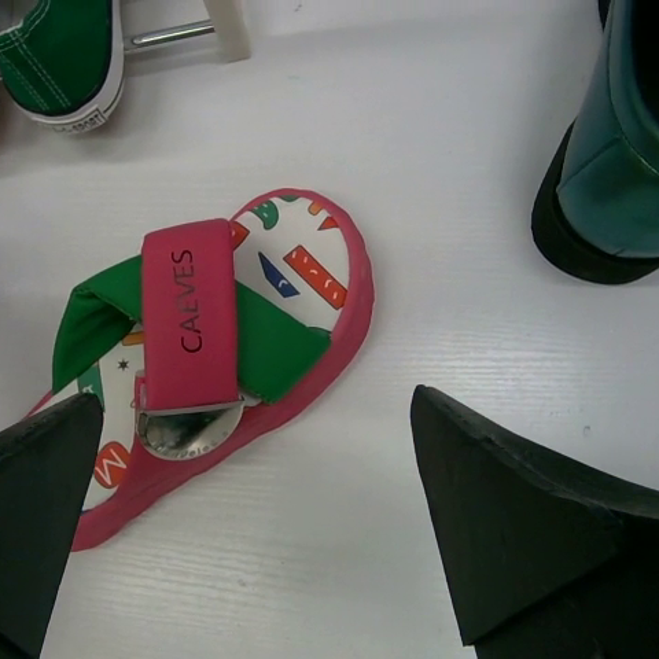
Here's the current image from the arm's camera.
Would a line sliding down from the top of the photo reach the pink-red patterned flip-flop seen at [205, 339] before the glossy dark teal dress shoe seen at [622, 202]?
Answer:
no
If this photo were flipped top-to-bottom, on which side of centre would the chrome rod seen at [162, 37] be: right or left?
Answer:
left
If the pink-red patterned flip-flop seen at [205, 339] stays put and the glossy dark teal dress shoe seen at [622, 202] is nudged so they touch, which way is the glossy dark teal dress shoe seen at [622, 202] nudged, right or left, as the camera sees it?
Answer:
left
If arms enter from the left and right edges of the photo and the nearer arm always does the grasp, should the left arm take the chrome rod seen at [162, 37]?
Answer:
yes
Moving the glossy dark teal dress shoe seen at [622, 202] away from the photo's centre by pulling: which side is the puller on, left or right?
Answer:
right
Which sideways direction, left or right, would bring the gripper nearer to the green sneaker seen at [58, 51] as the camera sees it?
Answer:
left
